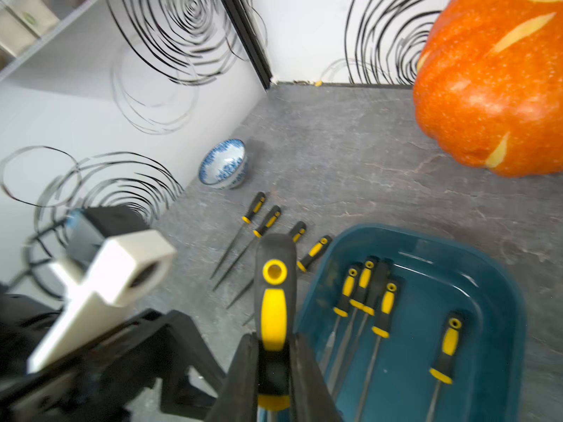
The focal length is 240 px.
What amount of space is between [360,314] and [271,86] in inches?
24.31

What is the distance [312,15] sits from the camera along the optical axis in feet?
1.683

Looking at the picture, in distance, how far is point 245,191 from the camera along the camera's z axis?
498mm

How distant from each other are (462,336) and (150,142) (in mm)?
663

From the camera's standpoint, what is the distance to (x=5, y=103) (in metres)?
0.393

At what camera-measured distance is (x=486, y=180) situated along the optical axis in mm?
312

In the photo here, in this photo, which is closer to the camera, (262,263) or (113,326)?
(262,263)

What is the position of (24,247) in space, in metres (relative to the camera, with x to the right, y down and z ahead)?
(-0.543, 0.071, 0.475)

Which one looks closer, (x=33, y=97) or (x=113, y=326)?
(x=113, y=326)

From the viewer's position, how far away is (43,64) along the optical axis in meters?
0.409

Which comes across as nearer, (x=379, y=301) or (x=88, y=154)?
(x=379, y=301)

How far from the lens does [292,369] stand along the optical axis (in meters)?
0.074

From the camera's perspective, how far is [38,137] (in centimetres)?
43.6

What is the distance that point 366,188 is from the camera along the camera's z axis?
0.379 m

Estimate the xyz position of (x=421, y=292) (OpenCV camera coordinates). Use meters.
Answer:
(0.157, 0.086, 0.272)

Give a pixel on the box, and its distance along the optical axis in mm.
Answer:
(489,292), 229 mm

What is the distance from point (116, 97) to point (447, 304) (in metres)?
0.670

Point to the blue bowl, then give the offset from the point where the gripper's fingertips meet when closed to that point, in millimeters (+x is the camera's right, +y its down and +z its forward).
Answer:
(223, 164), offset (-131, -151, 446)

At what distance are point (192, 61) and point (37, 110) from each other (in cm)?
33.1
